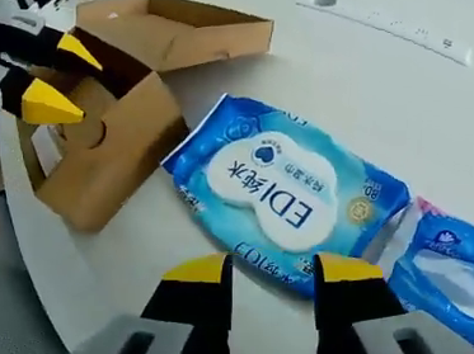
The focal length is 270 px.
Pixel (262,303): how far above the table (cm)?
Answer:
0.0 centimeters
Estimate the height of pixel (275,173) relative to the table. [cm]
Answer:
3.5 centimeters
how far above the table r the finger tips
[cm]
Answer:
7.6 centimeters
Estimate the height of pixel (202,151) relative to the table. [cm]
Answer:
3.2 centimeters
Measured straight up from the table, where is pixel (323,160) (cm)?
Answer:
3.7 centimeters
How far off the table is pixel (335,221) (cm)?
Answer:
3.7 centimeters
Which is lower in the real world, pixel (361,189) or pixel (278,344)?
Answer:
pixel (278,344)
